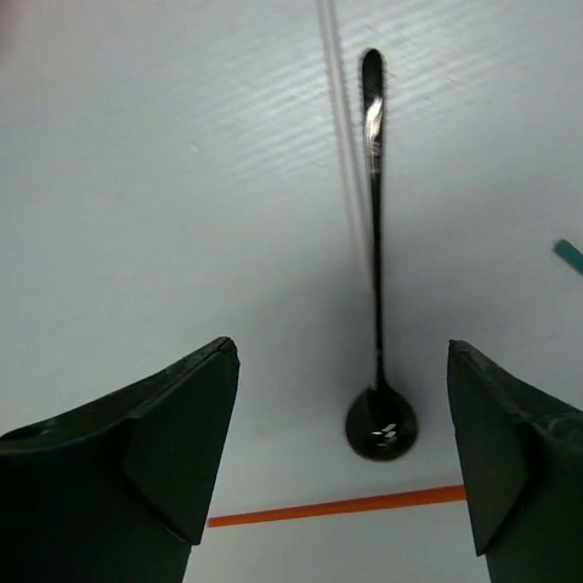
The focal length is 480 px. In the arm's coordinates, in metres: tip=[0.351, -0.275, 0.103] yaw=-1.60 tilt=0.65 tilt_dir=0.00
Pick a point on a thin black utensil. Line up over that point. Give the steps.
Thin black utensil: at (381, 424)
Spot straight below the gripper: (352, 285)
Gap right in the picture ≈ 0.016 m
Gap up in the picture ≈ -0.073 m
Picture right, in the arm's axes = (cos(yaw), sin(yaw)) = (cos(-1.60), sin(-1.60)) = (-0.029, -1.000)
Picture up, in the arm's axes = (-sin(yaw), cos(yaw)) = (1.000, -0.029)
Move = gap right × picture right + gap up × picture up = 0.016 × (-0.029, -1.000) + (-0.073) × (1.000, -0.029) = (-0.073, -0.014) m
Goal = tip + move = (0.351, -0.275) + (-0.073, -0.014) = (0.278, -0.289) m
Length of the move = √((-0.073)² + (-0.014)²) = 0.074 m
Lined up to begin with (within 0.02 m)? 0.074 ≥ 0.02, so no
